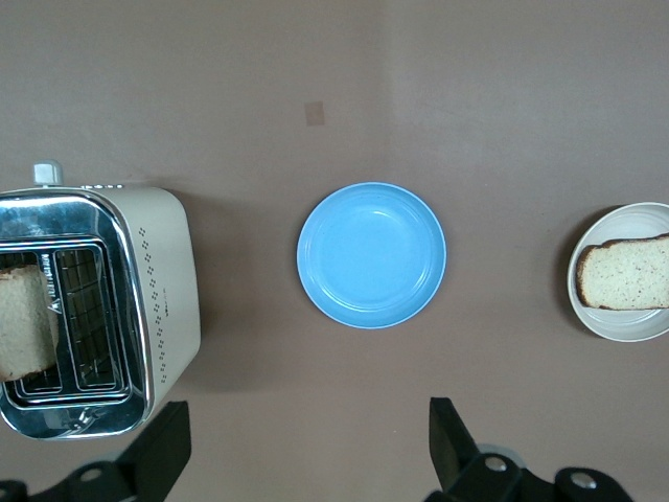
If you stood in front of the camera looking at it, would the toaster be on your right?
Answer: Yes.
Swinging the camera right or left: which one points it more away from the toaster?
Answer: Right.
